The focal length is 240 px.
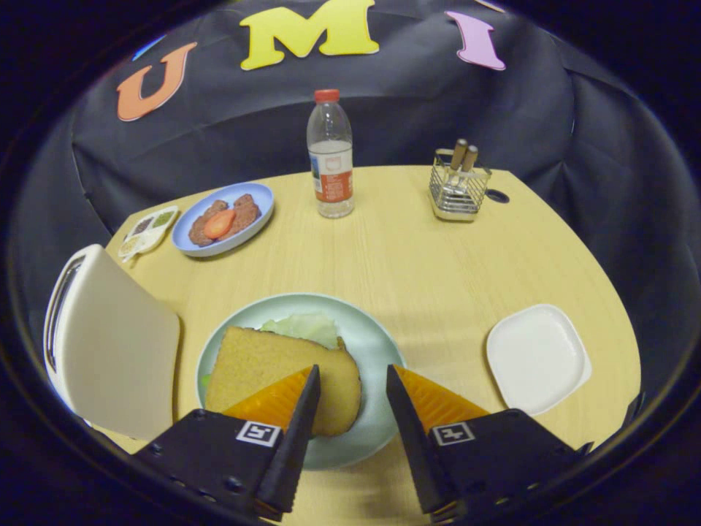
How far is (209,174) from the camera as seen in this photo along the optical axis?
0.547 metres

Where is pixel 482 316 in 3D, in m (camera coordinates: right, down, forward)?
(0.151, 0.070, 0.233)

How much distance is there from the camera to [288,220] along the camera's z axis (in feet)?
1.265

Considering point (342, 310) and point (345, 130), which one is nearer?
point (342, 310)

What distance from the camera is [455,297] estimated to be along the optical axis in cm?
25.7

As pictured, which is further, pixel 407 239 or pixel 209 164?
pixel 209 164

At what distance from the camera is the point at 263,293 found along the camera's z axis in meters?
0.276

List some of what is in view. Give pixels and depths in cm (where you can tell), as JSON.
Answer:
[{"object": "small sauce dish", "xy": [148, 228]}, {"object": "white tray", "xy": [537, 358], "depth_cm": 17.7}, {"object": "table", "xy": [424, 263], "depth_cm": 30.2}, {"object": "wire holder", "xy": [459, 192]}, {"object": "water bottle", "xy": [331, 157]}, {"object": "pale green plate", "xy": [374, 342], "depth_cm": 20.8}]

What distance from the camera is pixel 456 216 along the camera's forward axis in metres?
0.350

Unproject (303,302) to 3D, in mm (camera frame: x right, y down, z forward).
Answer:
(-48, 46, 235)

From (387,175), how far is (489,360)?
1.492 feet

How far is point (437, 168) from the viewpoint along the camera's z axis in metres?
0.343

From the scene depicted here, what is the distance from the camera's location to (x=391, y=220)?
373 millimetres

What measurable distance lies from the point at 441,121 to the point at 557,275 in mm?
547

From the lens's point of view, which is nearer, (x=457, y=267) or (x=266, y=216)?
(x=457, y=267)

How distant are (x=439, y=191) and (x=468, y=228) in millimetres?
84

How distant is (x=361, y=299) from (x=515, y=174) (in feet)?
2.637

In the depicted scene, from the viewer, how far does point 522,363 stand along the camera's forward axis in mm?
178
